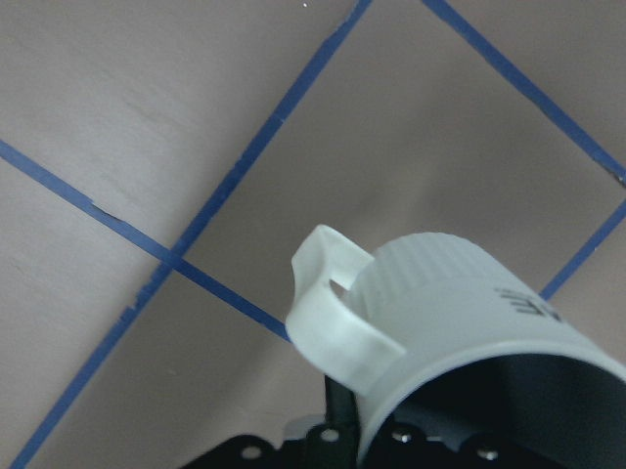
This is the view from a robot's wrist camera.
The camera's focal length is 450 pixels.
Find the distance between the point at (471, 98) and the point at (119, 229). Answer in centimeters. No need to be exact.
I'd say 22cm.
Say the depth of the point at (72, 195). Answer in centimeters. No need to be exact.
Roughly 26cm.
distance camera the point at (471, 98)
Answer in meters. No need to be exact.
That's 0.27m.
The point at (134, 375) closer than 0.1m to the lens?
no
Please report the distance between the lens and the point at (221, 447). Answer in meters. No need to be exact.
0.11m, roughly.
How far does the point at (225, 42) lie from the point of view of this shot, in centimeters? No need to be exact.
That's 25cm.
